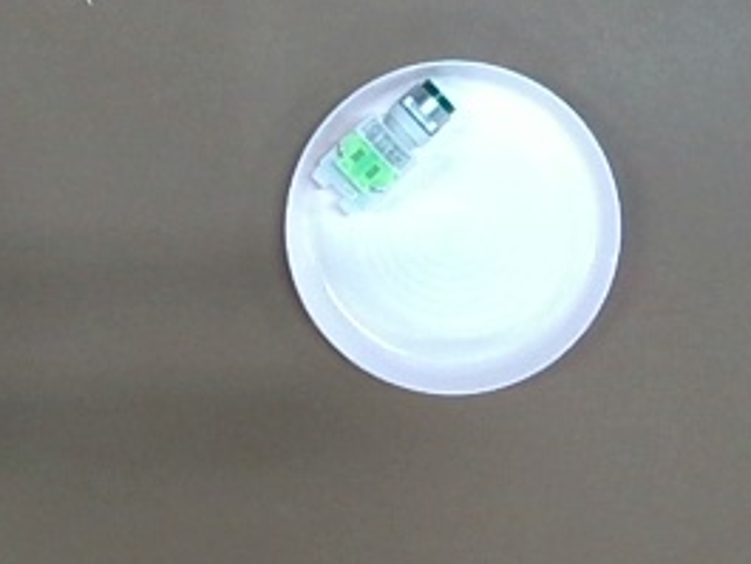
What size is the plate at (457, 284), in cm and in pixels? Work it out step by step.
Physical size ≈ 18.6 cm
Opposite edges: (453, 60), (453, 395)
Size in pixels = 395 - 60 = 335 px
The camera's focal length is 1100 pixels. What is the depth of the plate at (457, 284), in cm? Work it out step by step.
Depth = focal length × physical size / size in pixels = 1100 × 18.6 / 335 = 61.1 cm
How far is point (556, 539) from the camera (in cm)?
63.4
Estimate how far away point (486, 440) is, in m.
0.630
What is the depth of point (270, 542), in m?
0.638
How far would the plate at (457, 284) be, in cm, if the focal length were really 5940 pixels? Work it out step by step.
Depth = focal length × physical size / size in pixels = 5940 × 18.6 / 335 = 329.8 cm
